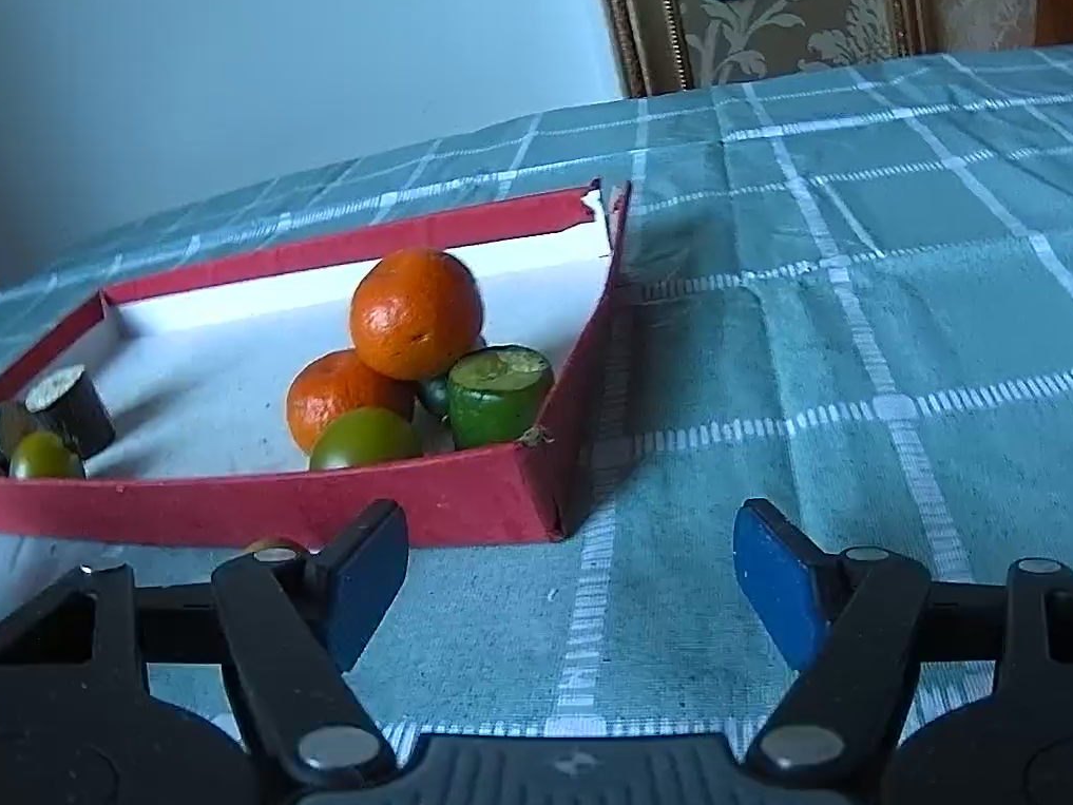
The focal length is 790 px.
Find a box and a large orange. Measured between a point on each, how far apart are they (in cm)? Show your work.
Box: pixel (190, 353), depth ≈ 38.5 cm
Large orange: pixel (419, 302), depth ≈ 24.1 cm
Gap in the image plane ≈ 15.7 cm
Depth gap = 38.5 − 24.1 = 14.4 cm
Total distance = √(gap in the image plane² + depth gap²) = √(15.7² + 14.4²) = 21.3 cm
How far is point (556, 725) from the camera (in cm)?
15.8
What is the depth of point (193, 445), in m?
0.302
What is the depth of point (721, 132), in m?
0.533
